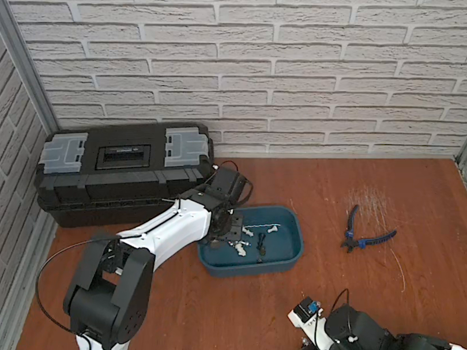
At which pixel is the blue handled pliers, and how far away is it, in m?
(350, 243), 1.032 m
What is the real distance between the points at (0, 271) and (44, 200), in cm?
18.9
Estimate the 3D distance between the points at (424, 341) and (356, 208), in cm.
54.7
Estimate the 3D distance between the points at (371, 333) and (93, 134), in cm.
78.7
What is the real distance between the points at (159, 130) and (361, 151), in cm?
61.3
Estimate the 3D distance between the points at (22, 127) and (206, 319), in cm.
65.6
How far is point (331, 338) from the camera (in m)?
0.616
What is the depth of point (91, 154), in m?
0.984
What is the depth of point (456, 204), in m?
1.127
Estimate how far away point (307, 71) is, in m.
1.056
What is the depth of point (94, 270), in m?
0.536
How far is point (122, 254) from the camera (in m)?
0.560
